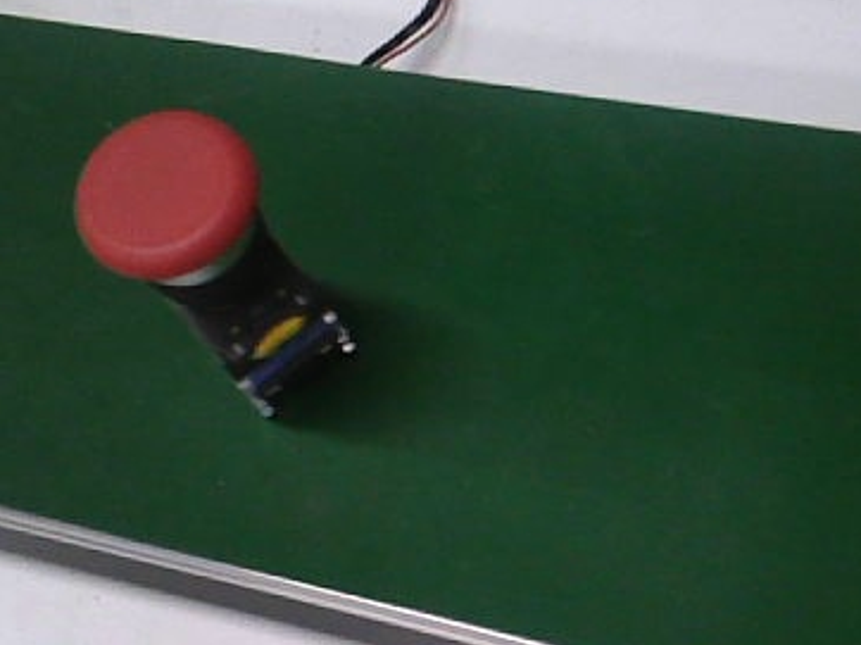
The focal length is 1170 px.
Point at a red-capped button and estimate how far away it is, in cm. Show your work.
Pixel: (167, 196)
Edges: (77, 195), (258, 195)
Span in pixels = 258 - 77 = 181 px
Real span ~ 3.4 cm
Distance = focal length * real span / span in pixels = 1170 * 3.4 / 181 = 22.0 cm
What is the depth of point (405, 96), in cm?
32.6
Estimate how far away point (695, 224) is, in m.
0.30
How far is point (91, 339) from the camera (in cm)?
31.2
